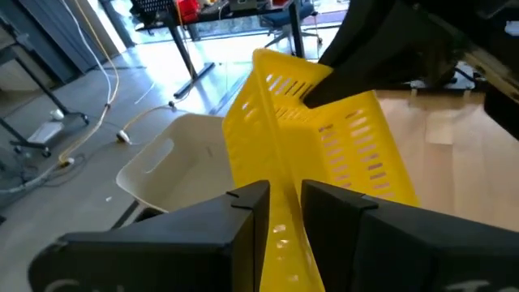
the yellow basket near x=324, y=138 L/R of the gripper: right
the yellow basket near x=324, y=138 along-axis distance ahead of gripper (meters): 0.138
